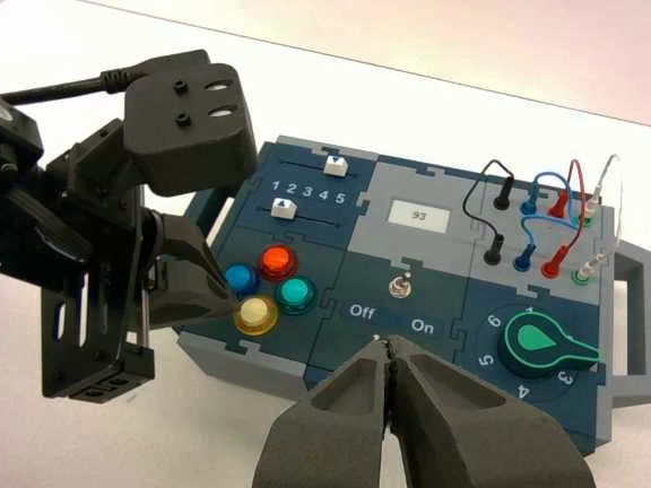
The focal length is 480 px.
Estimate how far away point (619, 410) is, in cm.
40.9
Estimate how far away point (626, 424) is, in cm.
40.3
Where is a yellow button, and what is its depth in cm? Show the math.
Location: (257, 316)
Edges: (255, 296), (255, 334)
Apparent span = 334 − 296 = 38 px
Physical span ≈ 2.9 cm
Depth = focal length × physical span / apparent span = 480 × 2.9 / 38 = 36.6 cm
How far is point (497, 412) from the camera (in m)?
0.086
